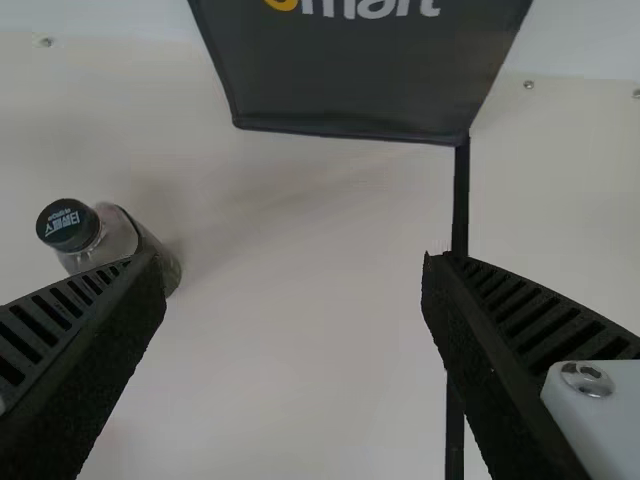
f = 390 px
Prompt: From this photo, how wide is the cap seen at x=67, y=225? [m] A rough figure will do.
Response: 0.04 m.

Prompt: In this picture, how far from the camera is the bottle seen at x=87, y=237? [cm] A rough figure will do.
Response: 29 cm.

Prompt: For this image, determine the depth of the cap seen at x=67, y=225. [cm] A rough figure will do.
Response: 29 cm.

